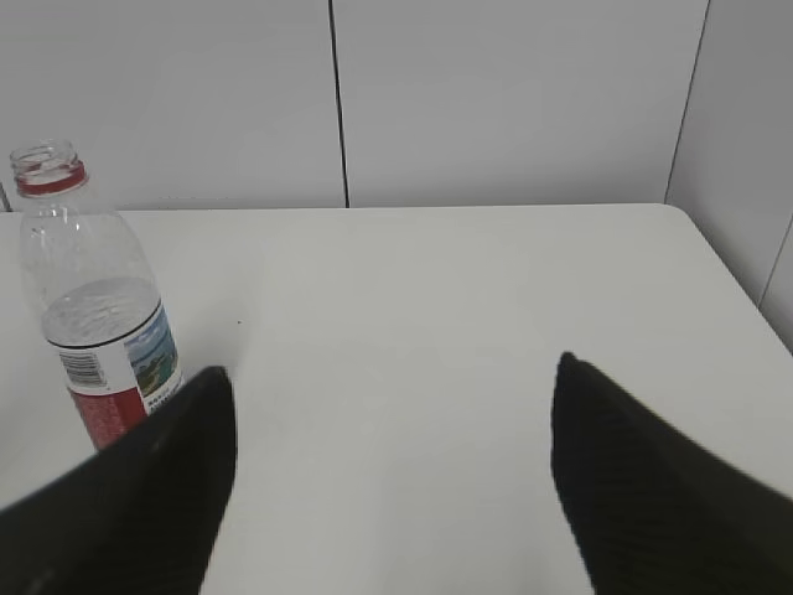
jaw tip to the bottle near (93,311) distance:
262 mm
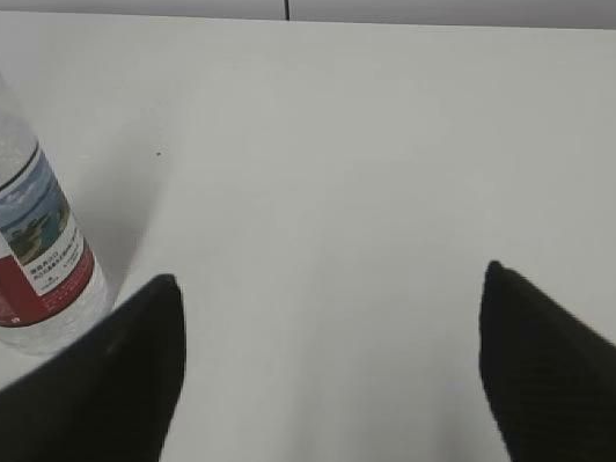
jaw tip to the bottle near (16,246) distance:
205 mm
